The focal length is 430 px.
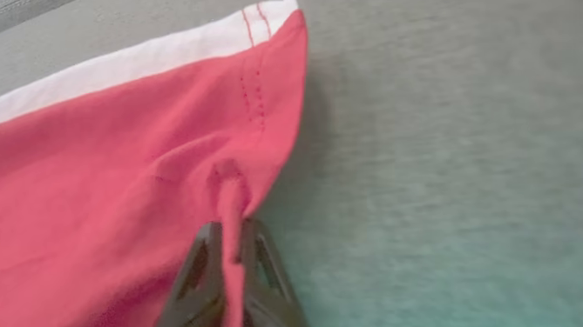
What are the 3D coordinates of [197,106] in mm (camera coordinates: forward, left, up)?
(117, 26, 16)

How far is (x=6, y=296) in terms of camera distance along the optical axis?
103mm

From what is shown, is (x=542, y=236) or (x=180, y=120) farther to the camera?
(x=180, y=120)

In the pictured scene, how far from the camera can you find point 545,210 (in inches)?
3.84

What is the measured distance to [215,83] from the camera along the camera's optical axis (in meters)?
0.118

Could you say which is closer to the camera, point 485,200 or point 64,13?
point 485,200

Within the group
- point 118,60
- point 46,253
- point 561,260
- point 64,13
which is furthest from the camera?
point 64,13

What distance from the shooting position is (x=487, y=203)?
10.1 centimetres

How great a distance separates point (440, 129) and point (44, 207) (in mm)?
115

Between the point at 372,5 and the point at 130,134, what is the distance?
0.307ft

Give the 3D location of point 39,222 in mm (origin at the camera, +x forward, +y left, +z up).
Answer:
(119, 76, -17)

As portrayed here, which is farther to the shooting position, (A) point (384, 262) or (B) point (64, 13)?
(B) point (64, 13)

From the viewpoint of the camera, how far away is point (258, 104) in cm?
11.6

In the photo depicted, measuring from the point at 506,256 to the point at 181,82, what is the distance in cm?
9.3

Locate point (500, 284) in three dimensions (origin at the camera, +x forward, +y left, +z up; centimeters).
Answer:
(9.0, -4.1, -2.4)

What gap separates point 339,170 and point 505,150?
3.8 centimetres

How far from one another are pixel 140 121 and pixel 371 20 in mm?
83

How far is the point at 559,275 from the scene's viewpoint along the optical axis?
0.089 m

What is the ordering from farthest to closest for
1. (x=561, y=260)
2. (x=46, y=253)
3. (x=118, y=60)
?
(x=118, y=60) > (x=46, y=253) > (x=561, y=260)

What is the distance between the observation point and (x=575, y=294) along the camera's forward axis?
8.6cm

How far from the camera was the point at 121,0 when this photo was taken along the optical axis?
237 millimetres

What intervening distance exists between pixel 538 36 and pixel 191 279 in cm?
11.3

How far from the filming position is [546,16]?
0.133 m
